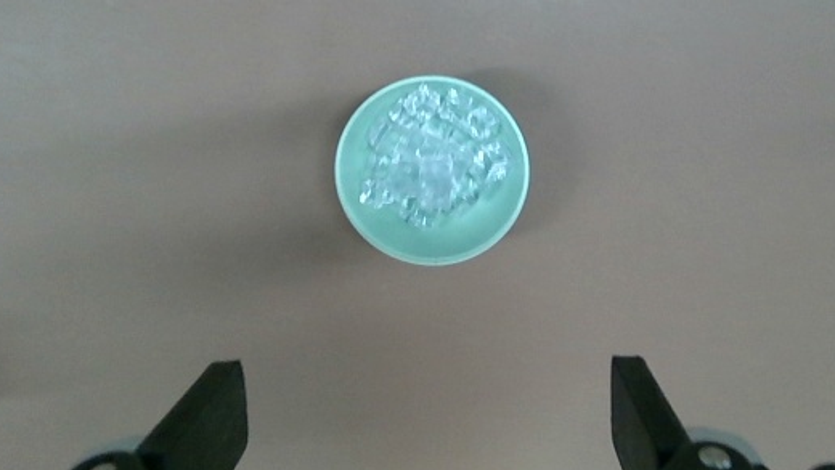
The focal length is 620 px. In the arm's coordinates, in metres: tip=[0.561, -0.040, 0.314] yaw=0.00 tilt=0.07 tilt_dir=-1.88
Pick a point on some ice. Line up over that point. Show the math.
Ice: at (431, 158)
Spot straight below the gripper: (458, 153)
Error right in the image ≈ -0.020 m
Error up in the image ≈ -0.003 m
Image right, in the arm's axes = (cos(yaw), sin(yaw)) = (cos(0.00), sin(0.00)) = (1.000, 0.000)
Image up, in the arm's axes = (-sin(yaw), cos(yaw)) = (0.000, 1.000)
Move = error right · image right + error up · image up = -0.020 · (1.000, 0.000) + (-0.003) · (0.000, 1.000) = (-0.020, -0.003) m
Target = tip + move = (0.561, -0.040) + (-0.020, -0.003) = (0.541, -0.043) m
Distance to move = √((-0.020)² + (-0.003)²) = 0.02022 m
Lined up before moving (within 0.02 m)? 0.02022 ≥ 0.02, so no
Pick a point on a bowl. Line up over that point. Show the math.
Bowl: at (506, 223)
Spot straight below the gripper: (458, 153)
Error right in the image ≈ 0.034 m
Error up in the image ≈ -0.046 m
Image right, in the arm's axes = (cos(yaw), sin(yaw)) = (cos(0.00), sin(0.00)) = (1.000, 0.000)
Image up, in the arm's axes = (-sin(yaw), cos(yaw)) = (0.000, 1.000)
Move = error right · image right + error up · image up = 0.034 · (1.000, 0.000) + (-0.046) · (0.000, 1.000) = (0.034, -0.046) m
Target = tip + move = (0.561, -0.040) + (0.034, -0.046) = (0.595, -0.086) m
Distance to move = √(0.034² + (-0.046)²) = 0.057 m
Lined up before moving (within 0.02 m)? 0.057 ≥ 0.02, so no
